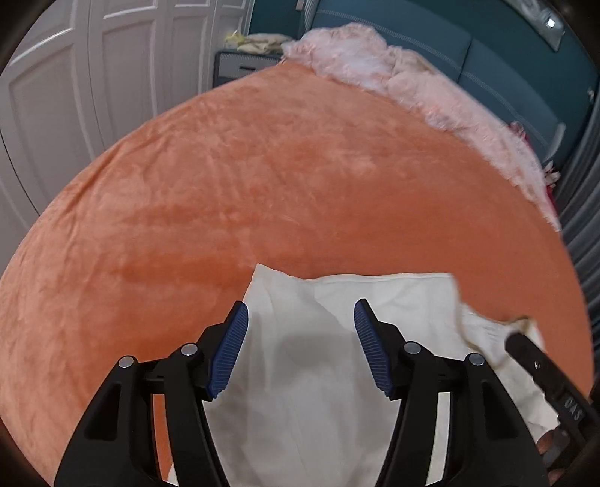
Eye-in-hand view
- Tell me how much more distant the spot at column 234, row 239 is than the spot at column 261, row 384. Give it in cm.
- The gap is 8.4 cm.
- What is the distance between the camera and the spot at column 184, row 271 (cm)?
- Depth: 17.4 cm.
- How much distance separates the camera from the spot at column 412, row 99 (cm)?
- About 68.5 cm.
- Of the two, the spot at column 137, row 300 and the spot at column 134, row 126, which one is farther back?
- It's the spot at column 134, row 126.
- Checking: how far is the spot at column 246, row 387 from my camera right now (cm)?
- The camera is 11.9 cm from the spot at column 246, row 387.
- Based on this photo, what's the distance between the spot at column 412, row 99 and the spot at column 246, row 387 (cm)?
- Close to 97.8 cm.
